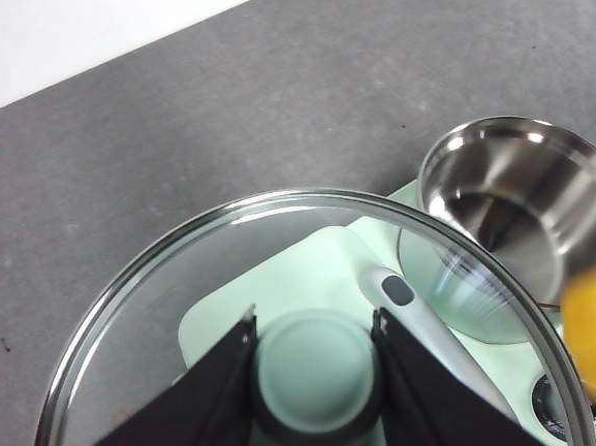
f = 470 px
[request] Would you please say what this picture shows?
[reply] A dark gripper is at the green knob of a clear glass lid, above a dark grey surface with a pale green board and a shiny metal pot.
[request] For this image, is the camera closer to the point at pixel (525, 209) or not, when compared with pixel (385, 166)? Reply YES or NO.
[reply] YES
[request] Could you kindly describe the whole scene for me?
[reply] A round, see-through lid with a metal rim and a green knob fills the lower part of the view, with dark gripper fingers on either side of the knob. Beneath and beyond it are pale green items, a light grey handle and a shiny metal pot on a dark grey surface. A blurry yellow-orange object is partly visible at the right edge, and a white area fills the top left corner.
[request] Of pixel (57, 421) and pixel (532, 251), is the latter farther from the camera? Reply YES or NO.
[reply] YES
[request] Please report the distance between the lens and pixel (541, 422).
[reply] 33.6 centimetres
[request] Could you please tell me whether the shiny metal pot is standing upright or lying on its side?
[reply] The shiny metal pot is standing upright.
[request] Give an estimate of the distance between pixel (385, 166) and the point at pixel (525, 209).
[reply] 16.1 centimetres
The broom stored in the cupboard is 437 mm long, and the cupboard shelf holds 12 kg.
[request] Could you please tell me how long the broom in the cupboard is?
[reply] 437 mm
